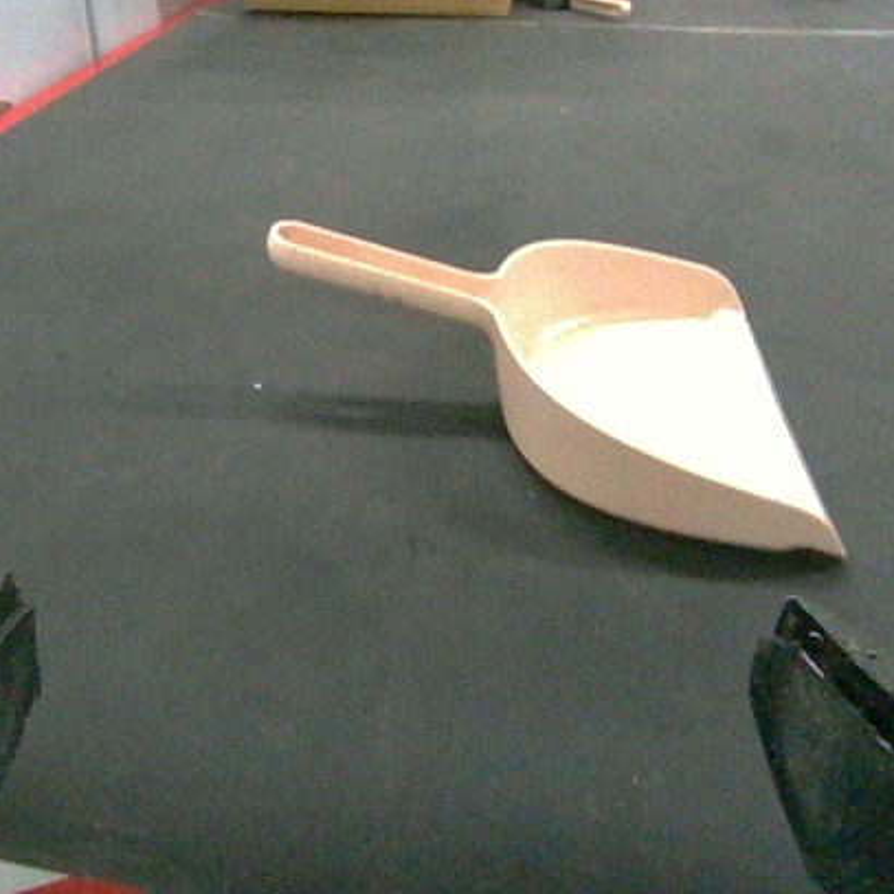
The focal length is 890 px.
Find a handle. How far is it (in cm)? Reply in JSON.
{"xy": [310, 251], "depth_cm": 47.5}
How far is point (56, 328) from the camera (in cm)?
61.9
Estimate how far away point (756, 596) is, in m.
0.37
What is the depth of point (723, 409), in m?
0.47
